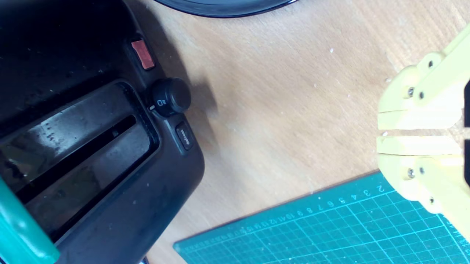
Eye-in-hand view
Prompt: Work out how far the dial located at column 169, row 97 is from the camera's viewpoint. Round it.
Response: about 0.24 m

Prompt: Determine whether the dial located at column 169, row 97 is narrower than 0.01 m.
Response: no

